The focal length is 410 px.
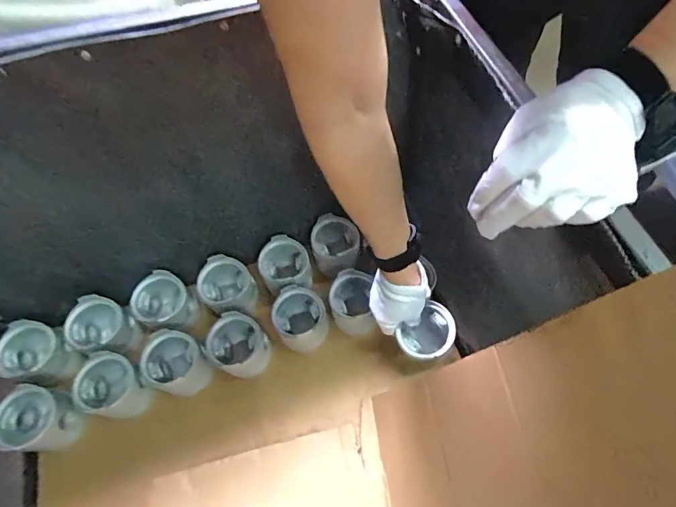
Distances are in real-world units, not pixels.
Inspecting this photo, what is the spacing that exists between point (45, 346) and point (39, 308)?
2.47 inches

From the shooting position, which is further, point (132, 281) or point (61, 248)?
point (132, 281)

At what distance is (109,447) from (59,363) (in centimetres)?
15.2

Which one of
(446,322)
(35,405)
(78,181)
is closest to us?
(78,181)

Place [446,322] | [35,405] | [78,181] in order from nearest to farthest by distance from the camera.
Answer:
1. [78,181]
2. [446,322]
3. [35,405]

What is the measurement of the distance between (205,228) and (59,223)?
0.597 ft

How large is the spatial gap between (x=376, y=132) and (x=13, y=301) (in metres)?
0.61

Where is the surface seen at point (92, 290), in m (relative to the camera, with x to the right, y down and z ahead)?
(-0.392, 0.060, 0.709)

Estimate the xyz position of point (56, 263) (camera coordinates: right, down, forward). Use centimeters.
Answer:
(-39.7, 1.4, 63.1)

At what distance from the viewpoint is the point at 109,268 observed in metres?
0.67

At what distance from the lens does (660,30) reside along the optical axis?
26.7cm

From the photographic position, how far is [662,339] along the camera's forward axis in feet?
0.80

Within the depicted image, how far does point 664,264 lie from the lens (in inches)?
9.84

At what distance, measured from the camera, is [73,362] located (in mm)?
695

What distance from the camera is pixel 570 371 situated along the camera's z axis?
0.31m

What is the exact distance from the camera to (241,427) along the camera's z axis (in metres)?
0.67

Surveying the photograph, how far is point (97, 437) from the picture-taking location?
66.1 cm

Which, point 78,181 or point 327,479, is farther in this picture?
point 327,479

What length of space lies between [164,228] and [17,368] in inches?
11.90

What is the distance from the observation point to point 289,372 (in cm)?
70.6

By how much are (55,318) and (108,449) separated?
0.742 ft

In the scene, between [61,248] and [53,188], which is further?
[61,248]

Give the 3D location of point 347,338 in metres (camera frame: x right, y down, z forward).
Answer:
(0.020, 0.148, 0.710)
